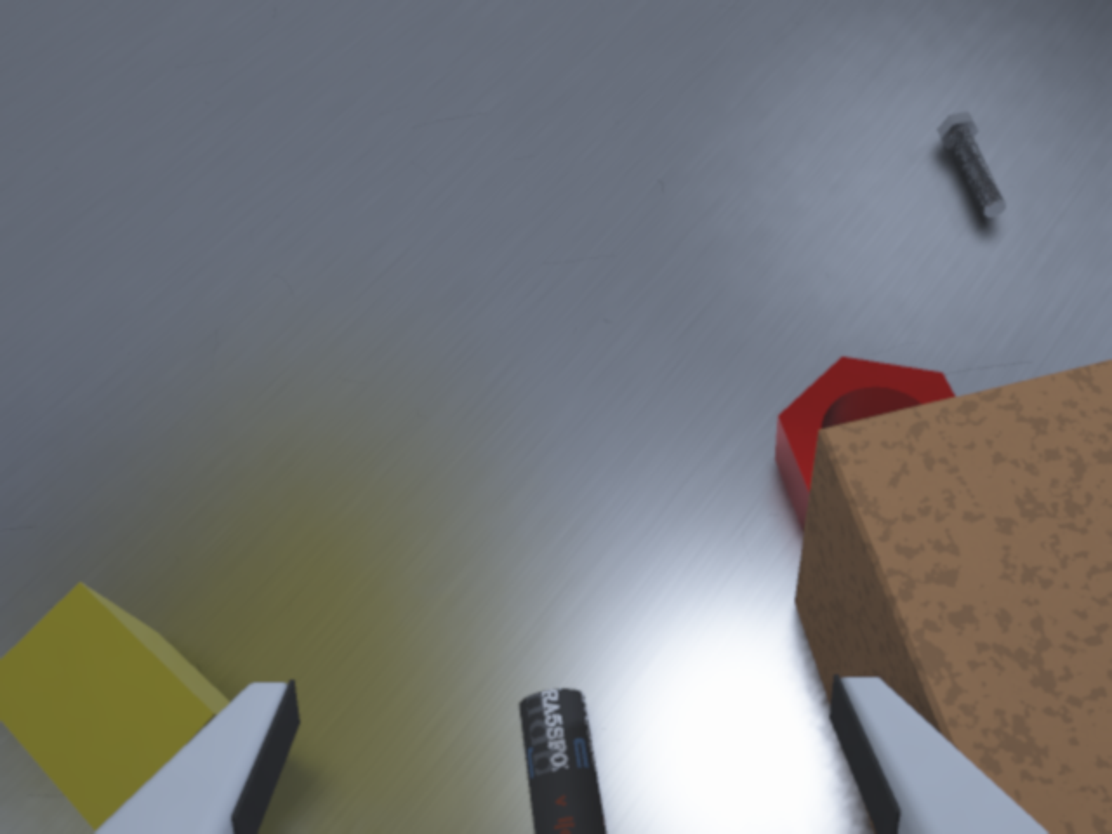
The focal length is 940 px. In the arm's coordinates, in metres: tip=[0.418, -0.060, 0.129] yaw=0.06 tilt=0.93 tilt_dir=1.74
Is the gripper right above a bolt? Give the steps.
Bolt: pixel (972, 160)
Where the gripper would land, going straight down: (619, 800)
Gap right in the picture: about 0.106 m
Gap up in the picture: about 0.162 m
Picture right, in the arm's axes = (cos(yaw), sin(yaw)) = (cos(0.06), sin(0.06)) = (0.998, 0.060)
Picture up, in the arm's axes = (-sin(yaw), cos(yaw)) = (-0.060, 0.998)
Move = gap right * picture right + gap up * picture up = 0.106 * (0.998, 0.060) + 0.162 * (-0.060, 0.998) = (0.096, 0.168) m
Target = tip + move = (0.418, -0.060) + (0.096, 0.168) = (0.514, 0.108) m
Length of the move = sqrt(0.096^2 + 0.168^2) = 0.193 m
Lined up (within 0.02 m)? 0.193 >= 0.02, so no
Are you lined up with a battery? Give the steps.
Battery: pixel (562, 763)
Where the gripper would land, going straight down: (619, 800)
Gap right in the picture: about -0.010 m
Gap up in the picture: about 0.005 m
Picture right, in the arm's axes = (cos(yaw), sin(yaw)) = (cos(0.06), sin(0.06)) = (0.998, 0.060)
Picture up, in the arm's axes = (-sin(yaw), cos(yaw)) = (-0.060, 0.998)
Move = gap right * picture right + gap up * picture up = -0.010 * (0.998, 0.060) + 0.005 * (-0.060, 0.998) = (-0.010, 0.004) m
Target = tip + move = (0.418, -0.060) + (-0.010, 0.004) = (0.408, -0.056) m
Length of the move = sqrt((-0.010)^2 + 0.004^2) = 0.011 m
Lined up (within 0.02 m)? 0.011 < 0.02, so yes
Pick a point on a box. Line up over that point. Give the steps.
Box: pixel (979, 579)
Where the gripper would land, going straight down: (619, 800)
Gap right in the picture: about 0.059 m
Gap up in the picture: about 0.013 m
Picture right, in the arm's axes = (cos(yaw), sin(yaw)) = (cos(0.06), sin(0.06)) = (0.998, 0.060)
Picture up, in the arm's axes = (-sin(yaw), cos(yaw)) = (-0.060, 0.998)
Move = gap right * picture right + gap up * picture up = 0.059 * (0.998, 0.060) + 0.013 * (-0.060, 0.998) = (0.058, 0.017) m
Target = tip + move = (0.418, -0.060) + (0.058, 0.017) = (0.476, -0.043) m
Length of the move = sqrt(0.058^2 + 0.017^2) = 0.060 m
Lined up to begin with (within 0.02 m)? 0.060 >= 0.02, so no
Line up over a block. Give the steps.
Block: pixel (101, 701)
Where the gripper would land, going straight down: (619, 800)
Gap right in the picture: about -0.100 m
Gap up in the picture: about 0.016 m
Picture right, in the arm's axes = (cos(yaw), sin(yaw)) = (cos(0.06), sin(0.06)) = (0.998, 0.060)
Picture up, in the arm's axes = (-sin(yaw), cos(yaw)) = (-0.060, 0.998)
Move = gap right * picture right + gap up * picture up = -0.100 * (0.998, 0.060) + 0.016 * (-0.060, 0.998) = (-0.101, 0.010) m
Target = tip + move = (0.418, -0.060) + (-0.101, 0.010) = (0.317, -0.050) m
Length of the move = sqrt((-0.101)^2 + 0.010^2) = 0.101 m
Lined up to begin with (within 0.02 m)? 0.101 >= 0.02, so no
